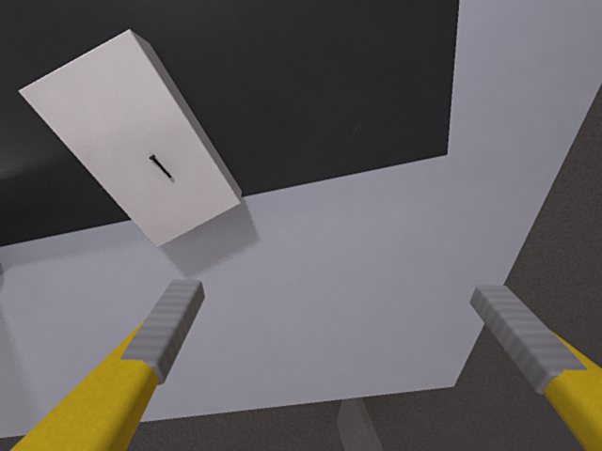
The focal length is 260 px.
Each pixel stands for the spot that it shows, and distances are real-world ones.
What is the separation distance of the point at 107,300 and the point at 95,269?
4.1 cm

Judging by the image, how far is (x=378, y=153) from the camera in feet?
0.938

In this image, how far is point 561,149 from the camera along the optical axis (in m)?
0.330

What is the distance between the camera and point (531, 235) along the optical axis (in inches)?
56.46

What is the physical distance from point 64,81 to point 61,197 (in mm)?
115

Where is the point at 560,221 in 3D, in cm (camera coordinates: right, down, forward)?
(141.7, -2.3, 143.3)

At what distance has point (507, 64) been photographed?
0.903 feet

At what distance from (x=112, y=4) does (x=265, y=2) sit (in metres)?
0.117

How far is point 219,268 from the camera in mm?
304

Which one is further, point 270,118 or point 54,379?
point 54,379

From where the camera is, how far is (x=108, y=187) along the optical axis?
21.0cm

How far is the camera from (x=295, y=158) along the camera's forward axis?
0.271m

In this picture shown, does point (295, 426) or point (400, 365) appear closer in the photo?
point (400, 365)

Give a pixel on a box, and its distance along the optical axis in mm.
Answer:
(131, 126), 197 mm

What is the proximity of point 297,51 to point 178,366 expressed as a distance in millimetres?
397

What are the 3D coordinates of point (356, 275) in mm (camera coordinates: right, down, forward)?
(73, 66, 346)

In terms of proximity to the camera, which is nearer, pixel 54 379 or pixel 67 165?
pixel 67 165

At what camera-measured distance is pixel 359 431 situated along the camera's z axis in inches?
56.15

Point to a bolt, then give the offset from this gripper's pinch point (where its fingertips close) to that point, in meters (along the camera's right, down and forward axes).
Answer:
(158, 163), offset (-0.124, -0.069, 0.127)
